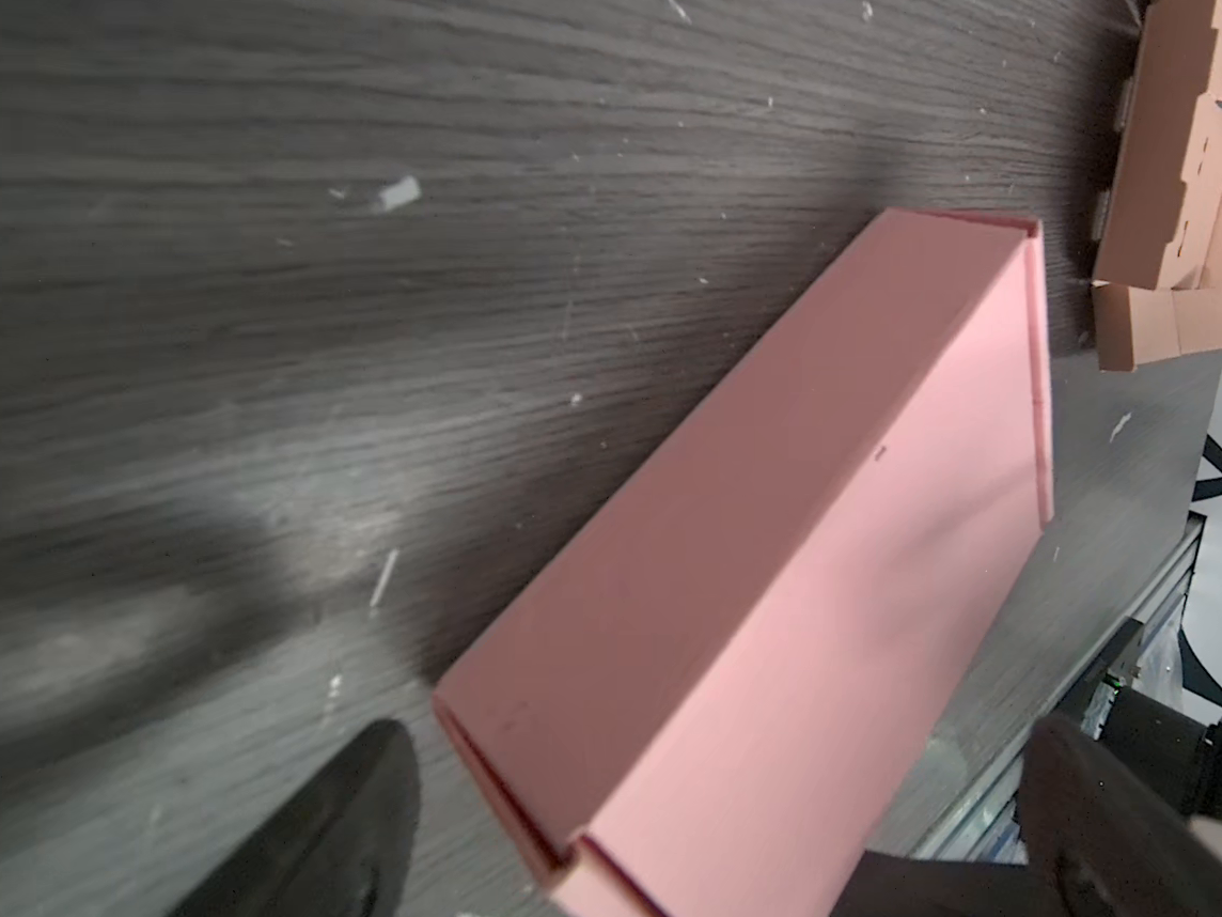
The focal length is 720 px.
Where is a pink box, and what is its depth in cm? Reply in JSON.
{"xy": [761, 617], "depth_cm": 11.9}
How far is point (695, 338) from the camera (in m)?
0.155
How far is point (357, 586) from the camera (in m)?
0.113
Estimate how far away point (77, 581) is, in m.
0.088
